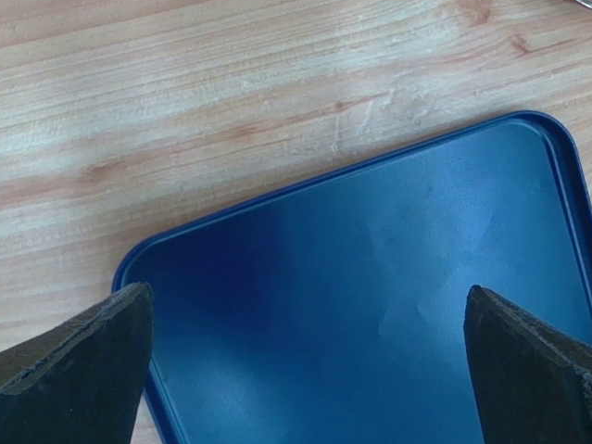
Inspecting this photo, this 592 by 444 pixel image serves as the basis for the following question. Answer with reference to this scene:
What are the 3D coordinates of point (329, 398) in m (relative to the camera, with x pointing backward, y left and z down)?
(-0.242, -0.014, 0.071)

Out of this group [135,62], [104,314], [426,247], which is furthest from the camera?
[426,247]

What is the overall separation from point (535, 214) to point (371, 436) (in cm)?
11.4

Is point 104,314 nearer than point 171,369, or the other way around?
point 104,314

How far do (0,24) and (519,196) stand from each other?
20.4cm

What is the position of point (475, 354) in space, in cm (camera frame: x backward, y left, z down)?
(-13.7, -4.2, 3.1)

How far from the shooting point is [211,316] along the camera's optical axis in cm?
23.2

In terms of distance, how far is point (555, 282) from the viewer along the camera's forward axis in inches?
9.78

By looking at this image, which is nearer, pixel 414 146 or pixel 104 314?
pixel 104 314

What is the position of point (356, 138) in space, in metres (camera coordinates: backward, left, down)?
(-0.232, -0.023, -0.032)

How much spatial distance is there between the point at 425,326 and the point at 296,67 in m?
0.115

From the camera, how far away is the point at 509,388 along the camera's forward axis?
115 mm

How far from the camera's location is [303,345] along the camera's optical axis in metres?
0.238

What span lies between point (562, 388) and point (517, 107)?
0.171 m

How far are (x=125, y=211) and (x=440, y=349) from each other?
0.137 metres

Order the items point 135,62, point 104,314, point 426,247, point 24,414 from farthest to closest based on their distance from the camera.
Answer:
1. point 426,247
2. point 135,62
3. point 104,314
4. point 24,414

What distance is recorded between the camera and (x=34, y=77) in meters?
0.214

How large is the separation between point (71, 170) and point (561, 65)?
19.4 cm

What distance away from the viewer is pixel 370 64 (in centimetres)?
22.9

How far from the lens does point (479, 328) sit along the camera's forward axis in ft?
0.445

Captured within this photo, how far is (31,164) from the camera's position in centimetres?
21.8

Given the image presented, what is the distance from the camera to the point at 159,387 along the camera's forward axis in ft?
0.761

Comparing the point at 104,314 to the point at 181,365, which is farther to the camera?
the point at 181,365
